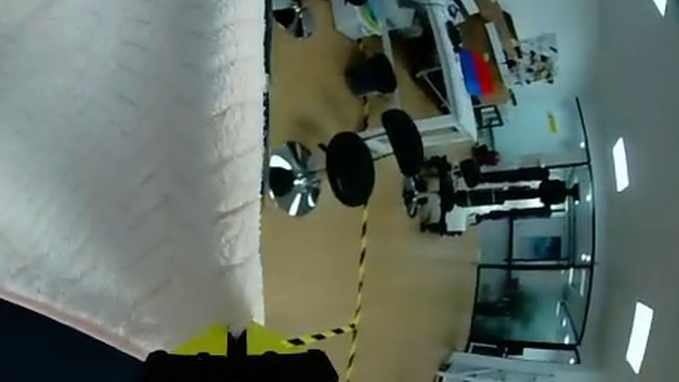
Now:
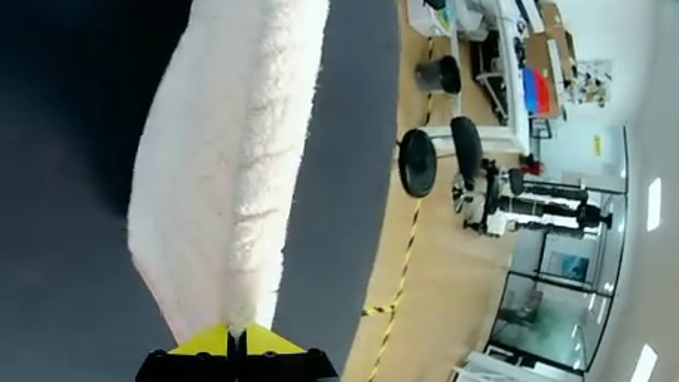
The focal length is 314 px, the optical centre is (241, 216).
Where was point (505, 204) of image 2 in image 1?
[463, 199]
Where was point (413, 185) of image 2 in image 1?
[349, 192]
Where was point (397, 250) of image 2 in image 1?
[348, 266]
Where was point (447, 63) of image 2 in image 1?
[378, 61]
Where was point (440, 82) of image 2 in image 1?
[374, 83]
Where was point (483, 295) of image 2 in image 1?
[455, 294]
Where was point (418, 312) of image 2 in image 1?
[383, 326]
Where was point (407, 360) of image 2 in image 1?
[381, 376]
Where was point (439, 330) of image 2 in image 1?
[411, 339]
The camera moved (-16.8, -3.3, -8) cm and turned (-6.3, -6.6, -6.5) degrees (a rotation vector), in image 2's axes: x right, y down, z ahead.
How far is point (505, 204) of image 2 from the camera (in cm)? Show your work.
In image 1: (463, 199)
Lens distortion: too large to triangulate
Depth by eye ≈ 188.7 cm
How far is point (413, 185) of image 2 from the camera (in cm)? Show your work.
In image 1: (349, 192)
Lens distortion: too large to triangulate
Depth by eye ≈ 114.2 cm
